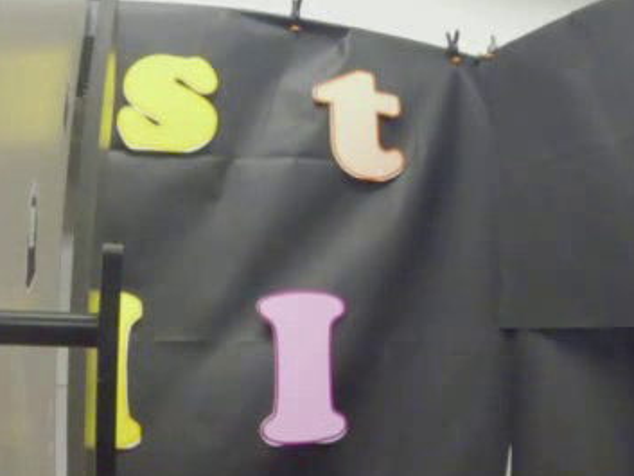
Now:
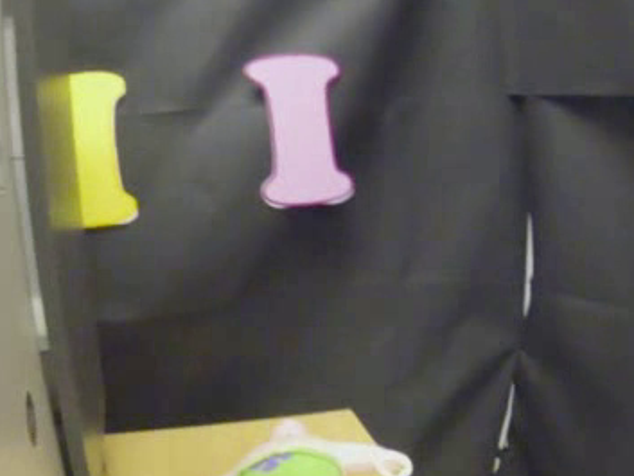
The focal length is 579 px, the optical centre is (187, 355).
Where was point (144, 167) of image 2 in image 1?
[151, 397]
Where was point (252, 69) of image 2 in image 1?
[264, 304]
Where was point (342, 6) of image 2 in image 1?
[354, 235]
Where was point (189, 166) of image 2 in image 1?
[195, 399]
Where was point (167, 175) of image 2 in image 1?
[173, 407]
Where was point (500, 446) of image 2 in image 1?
out of view
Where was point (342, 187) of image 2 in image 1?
[336, 427]
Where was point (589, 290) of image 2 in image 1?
out of view
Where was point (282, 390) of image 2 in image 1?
out of view
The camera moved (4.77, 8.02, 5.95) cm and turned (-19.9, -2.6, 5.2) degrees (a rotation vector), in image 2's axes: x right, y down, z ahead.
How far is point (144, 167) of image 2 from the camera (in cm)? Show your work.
Same point in image 1: (151, 397)
Lens distortion: too large to triangulate
Depth ≈ 90.3 cm
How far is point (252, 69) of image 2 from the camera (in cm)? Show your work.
Same point in image 1: (264, 304)
Lens distortion: too large to triangulate
Depth ≈ 86.7 cm
